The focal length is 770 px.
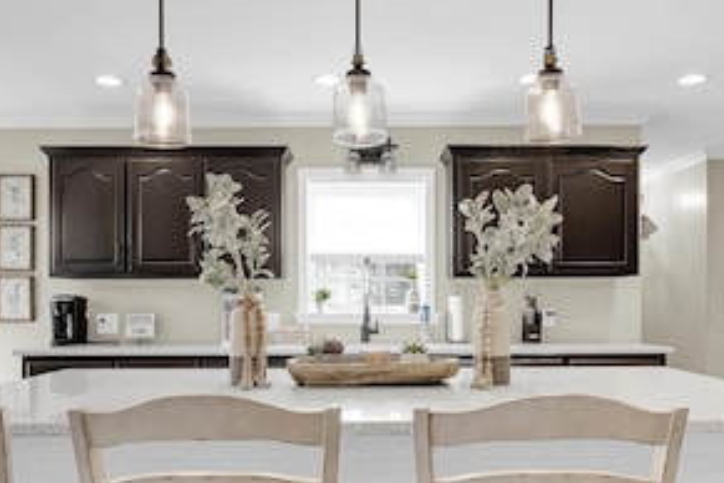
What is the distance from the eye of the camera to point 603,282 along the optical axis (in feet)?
17.5

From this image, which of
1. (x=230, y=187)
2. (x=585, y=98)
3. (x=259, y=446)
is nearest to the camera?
(x=259, y=446)

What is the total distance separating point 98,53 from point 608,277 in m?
3.40

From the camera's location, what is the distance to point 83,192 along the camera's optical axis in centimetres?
504

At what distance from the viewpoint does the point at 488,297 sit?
7.83 ft

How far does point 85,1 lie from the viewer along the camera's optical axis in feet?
11.1

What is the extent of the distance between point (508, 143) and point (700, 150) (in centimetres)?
223

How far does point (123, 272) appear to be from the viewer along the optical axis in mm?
4995

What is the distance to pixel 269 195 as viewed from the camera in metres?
5.00

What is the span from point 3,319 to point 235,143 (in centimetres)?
199

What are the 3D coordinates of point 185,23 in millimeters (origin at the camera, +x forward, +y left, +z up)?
(3619, 799, 973)

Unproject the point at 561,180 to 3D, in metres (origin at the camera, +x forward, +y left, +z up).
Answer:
(5.03, -1.29, 0.38)

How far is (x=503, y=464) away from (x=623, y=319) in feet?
12.3

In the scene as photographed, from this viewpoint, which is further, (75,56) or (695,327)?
(695,327)

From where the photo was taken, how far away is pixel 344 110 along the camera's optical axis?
239cm

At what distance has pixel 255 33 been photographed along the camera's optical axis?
374 cm

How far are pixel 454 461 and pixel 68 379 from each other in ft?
4.77

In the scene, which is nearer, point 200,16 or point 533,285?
point 200,16

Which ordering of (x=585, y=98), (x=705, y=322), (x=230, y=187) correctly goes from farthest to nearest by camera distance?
(x=705, y=322), (x=585, y=98), (x=230, y=187)

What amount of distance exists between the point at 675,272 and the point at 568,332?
7.11ft

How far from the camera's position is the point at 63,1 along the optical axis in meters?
3.39

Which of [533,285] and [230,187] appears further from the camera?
[533,285]

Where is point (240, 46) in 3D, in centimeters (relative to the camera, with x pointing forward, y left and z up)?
(392, 60, 95)
